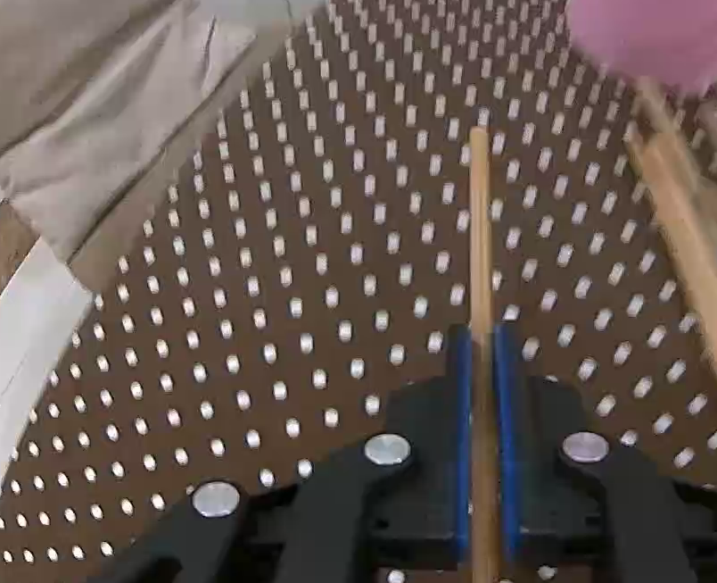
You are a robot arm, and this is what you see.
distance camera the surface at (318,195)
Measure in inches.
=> 7.5 in
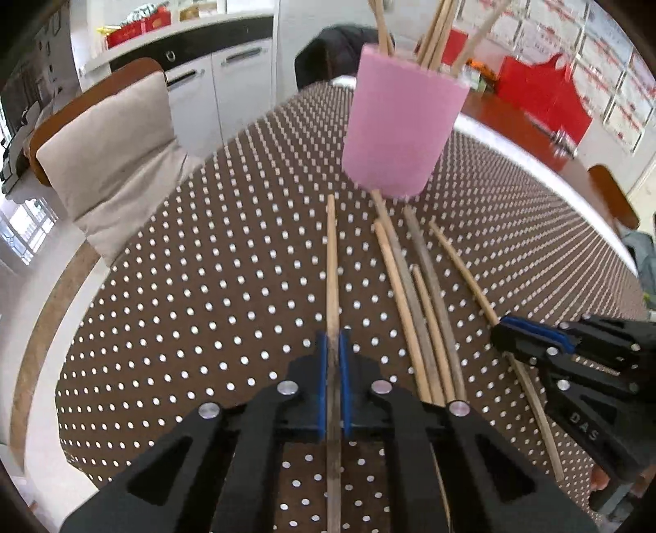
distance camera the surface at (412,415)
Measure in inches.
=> 2.6 in
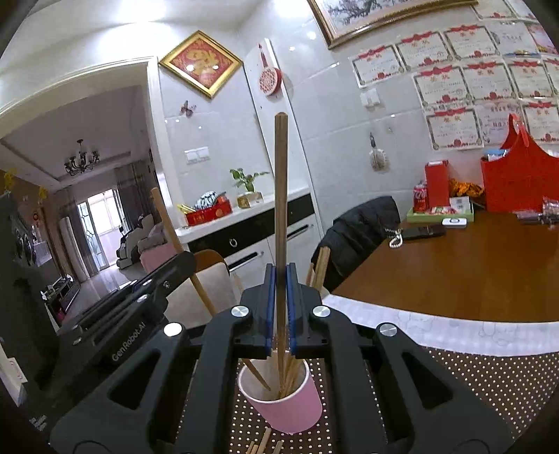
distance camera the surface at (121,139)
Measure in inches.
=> 126.6 in
